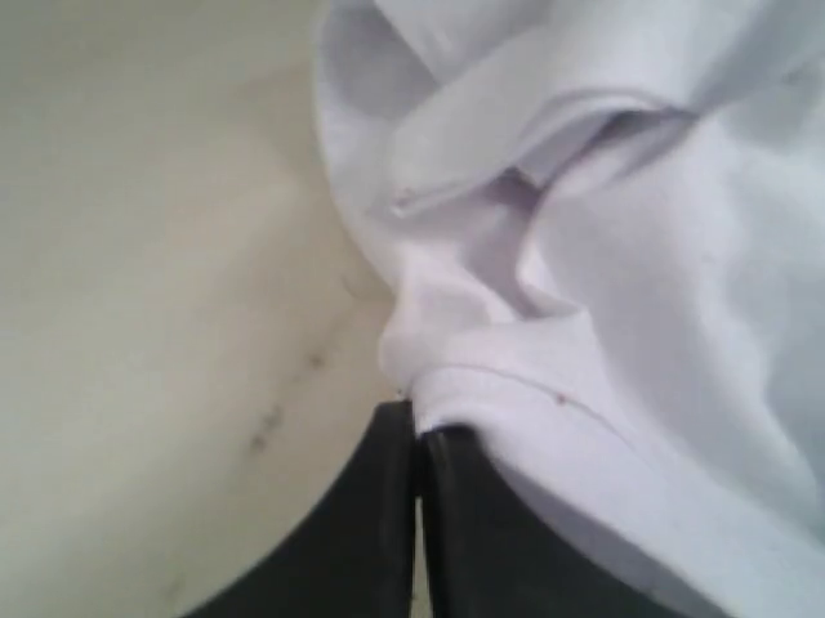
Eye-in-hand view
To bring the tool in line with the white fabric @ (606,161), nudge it right.
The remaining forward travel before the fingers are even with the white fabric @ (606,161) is 5.5 cm.
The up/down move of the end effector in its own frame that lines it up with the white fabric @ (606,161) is 4.4 cm up.
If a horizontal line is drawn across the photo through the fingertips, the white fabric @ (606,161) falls above it.
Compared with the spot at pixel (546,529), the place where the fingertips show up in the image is higher.
